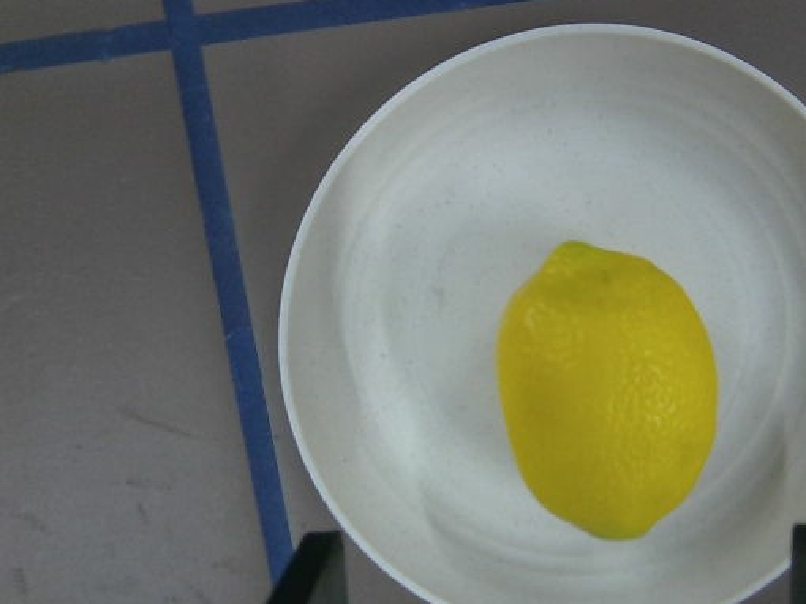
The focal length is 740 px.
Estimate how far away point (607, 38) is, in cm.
22.7
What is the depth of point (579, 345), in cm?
19.9
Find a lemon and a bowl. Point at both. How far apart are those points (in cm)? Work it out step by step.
Lemon: at (606, 351), depth: about 19.8 cm
Bowl: at (640, 141), depth: about 24.9 cm
Difference in the image plane: about 6.9 cm
Depth difference = 24.9 - 19.8 = 5.1 cm
Straight-line distance = sqrt(difference in the image plane^2 + depth difference^2) = sqrt(6.9^2 + 5.1^2) = 8.6 cm
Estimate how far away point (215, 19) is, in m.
0.24
